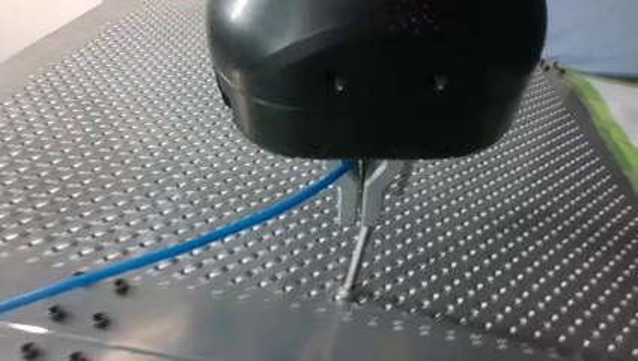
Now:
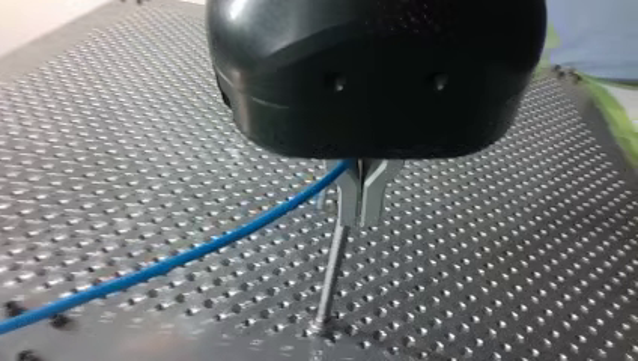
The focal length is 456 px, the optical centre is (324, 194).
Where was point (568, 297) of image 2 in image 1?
[557, 267]
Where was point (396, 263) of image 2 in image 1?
[408, 240]
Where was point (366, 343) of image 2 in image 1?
[387, 306]
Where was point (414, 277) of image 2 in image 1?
[425, 251]
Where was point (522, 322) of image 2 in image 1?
[520, 289]
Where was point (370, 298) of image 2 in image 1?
[388, 269]
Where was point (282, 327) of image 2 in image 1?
[314, 293]
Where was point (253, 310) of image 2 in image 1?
[288, 279]
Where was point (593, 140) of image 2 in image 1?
[578, 130]
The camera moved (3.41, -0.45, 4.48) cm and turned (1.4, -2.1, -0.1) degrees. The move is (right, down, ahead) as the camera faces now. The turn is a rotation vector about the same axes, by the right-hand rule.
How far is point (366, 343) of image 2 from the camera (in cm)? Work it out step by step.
In image 1: (387, 306)
Lens distortion: small
With the camera's turn undone = (387, 306) rotated by (-1.4, 2.1, 0.1) degrees = (404, 319)
Shift in x = 404 - 366 = 38 px
Pixels from centre = 404 - 324 = 80 px
Depth = (focal length · move right - pixels from centre · move ahead) / shift = (456 · 3.41 - 80 · 4.48) / 38 = (1554.96 - 358.4) / 38 = 1196.56 / 38 = 31.5 cm
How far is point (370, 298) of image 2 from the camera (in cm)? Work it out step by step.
In image 1: (388, 269)
Lens distortion: small
With the camera's turn undone = (388, 269) rotated by (-1.4, 2.1, 0.1) degrees = (405, 281)
Shift in x = 405 - 370 = 35 px
Pixels from centre = 405 - 324 = 81 px
Depth = (focal length · move right - pixels from centre · move ahead) / shift = (456 · 3.41 - 81 · 4.48) / 35 = (1554.96 - 362.88) / 35 = 1192.08 / 35 = 34.1 cm
